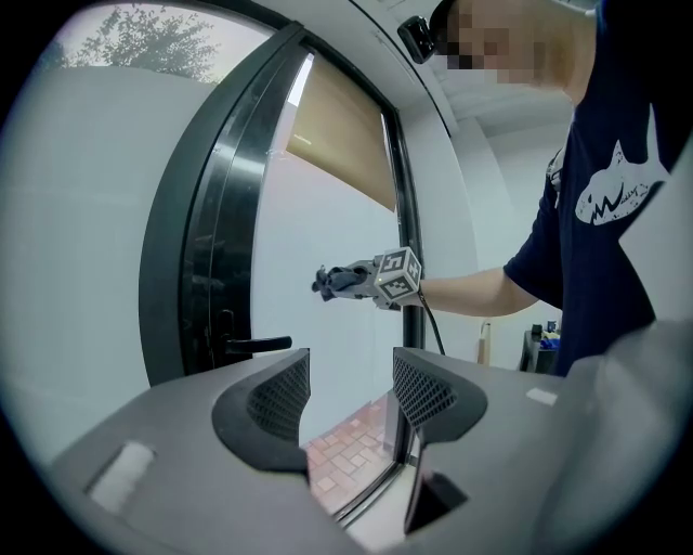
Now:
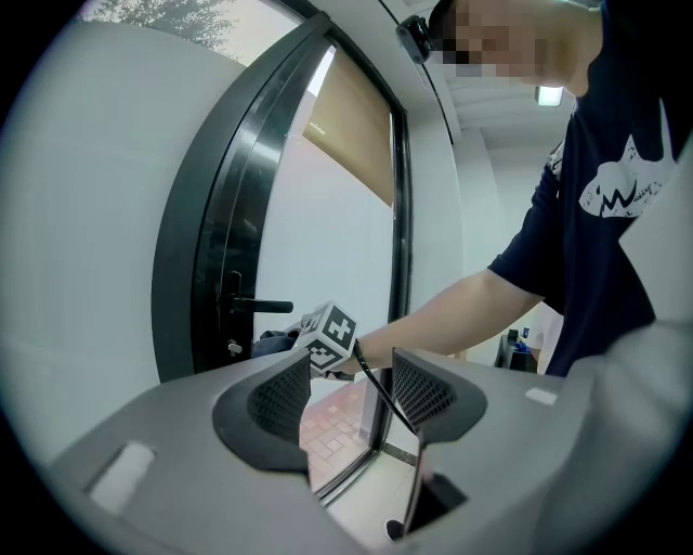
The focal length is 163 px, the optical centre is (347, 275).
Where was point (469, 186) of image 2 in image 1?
[473, 179]
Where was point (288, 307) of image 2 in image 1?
[287, 342]
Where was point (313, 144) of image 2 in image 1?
[299, 158]
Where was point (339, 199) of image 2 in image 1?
[335, 212]
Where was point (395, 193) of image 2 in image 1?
[397, 196]
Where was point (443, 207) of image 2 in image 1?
[449, 204]
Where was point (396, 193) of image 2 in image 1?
[398, 196]
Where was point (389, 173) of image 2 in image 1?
[387, 176]
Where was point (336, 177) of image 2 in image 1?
[329, 188]
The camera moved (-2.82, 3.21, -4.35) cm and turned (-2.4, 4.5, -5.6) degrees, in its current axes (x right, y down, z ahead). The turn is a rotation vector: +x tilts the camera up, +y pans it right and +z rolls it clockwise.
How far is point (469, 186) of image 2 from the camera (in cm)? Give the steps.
In image 1: (473, 179)
Lens distortion: too large to triangulate
Depth by eye ≈ 104.1 cm
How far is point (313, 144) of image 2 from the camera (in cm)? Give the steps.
In image 1: (299, 158)
Lens distortion: too large to triangulate
Depth by eye ≈ 42.0 cm
